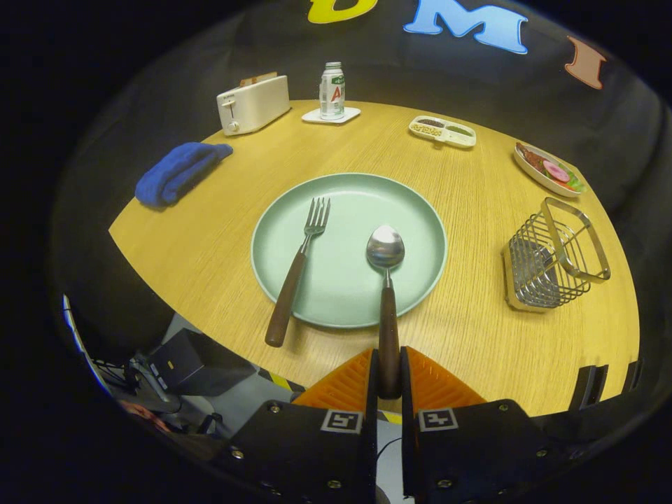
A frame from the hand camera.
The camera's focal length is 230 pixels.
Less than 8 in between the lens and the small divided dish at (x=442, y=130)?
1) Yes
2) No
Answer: 2
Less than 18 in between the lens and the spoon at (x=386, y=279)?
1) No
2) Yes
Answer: 2
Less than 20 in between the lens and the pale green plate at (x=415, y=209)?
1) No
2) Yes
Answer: 2
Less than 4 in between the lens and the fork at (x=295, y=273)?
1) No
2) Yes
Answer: 1
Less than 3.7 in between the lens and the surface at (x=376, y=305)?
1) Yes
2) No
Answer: 2
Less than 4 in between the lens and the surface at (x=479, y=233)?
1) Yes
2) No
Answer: 2
